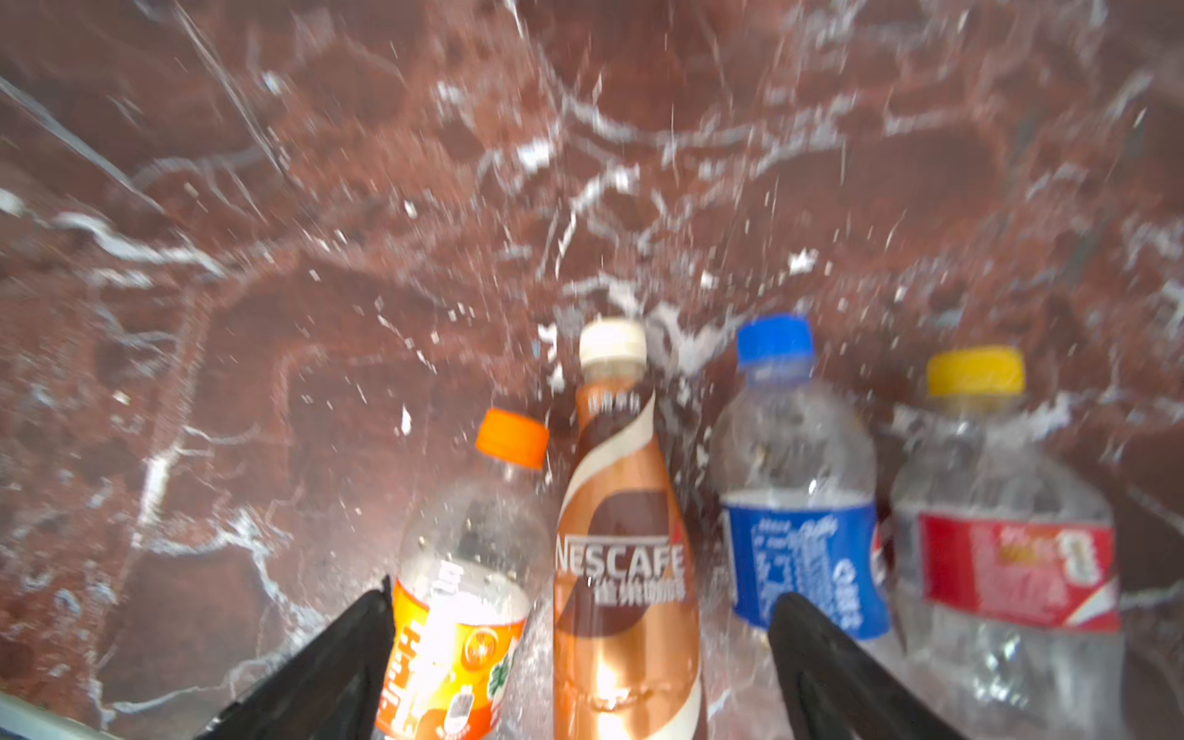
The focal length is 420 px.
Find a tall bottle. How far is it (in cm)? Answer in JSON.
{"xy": [626, 605], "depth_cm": 14.7}
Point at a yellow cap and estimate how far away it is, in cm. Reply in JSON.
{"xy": [980, 371], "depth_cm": 16.7}
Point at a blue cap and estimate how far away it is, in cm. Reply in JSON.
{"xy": [779, 337], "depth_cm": 17.4}
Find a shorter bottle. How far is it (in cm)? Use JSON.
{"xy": [475, 561], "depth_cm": 15.6}
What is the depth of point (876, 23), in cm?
23.8
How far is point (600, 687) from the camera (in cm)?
14.2
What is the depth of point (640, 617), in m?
0.15
